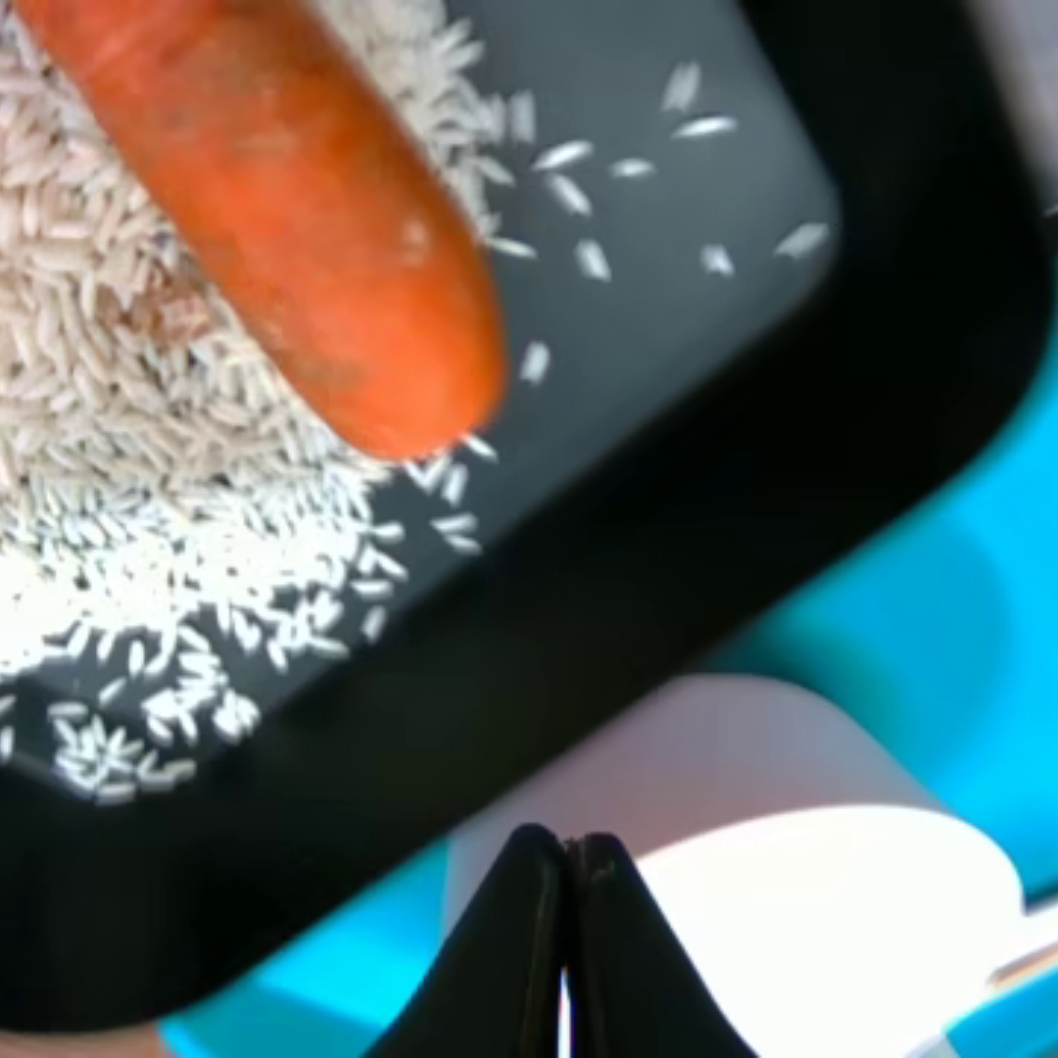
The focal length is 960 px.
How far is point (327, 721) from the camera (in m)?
0.17
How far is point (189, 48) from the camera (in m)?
0.09
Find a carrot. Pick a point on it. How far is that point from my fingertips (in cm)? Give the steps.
Where the fingertips would meet: pixel (557, 869), depth ≈ 9.5 cm
Carrot: pixel (233, 101), depth ≈ 9.4 cm
Forward = object depth - fingertip depth = 9.4 - 9.5 = -0.1 cm
Right of the fingertips ≈ -3.2 cm
Down from the fingertips ≈ -7.6 cm
Distance = √(forward² + right² + down²) = √((-0.1)² + (-3.2)² + (-7.6)²) = 8.2 cm
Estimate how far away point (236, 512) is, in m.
0.15
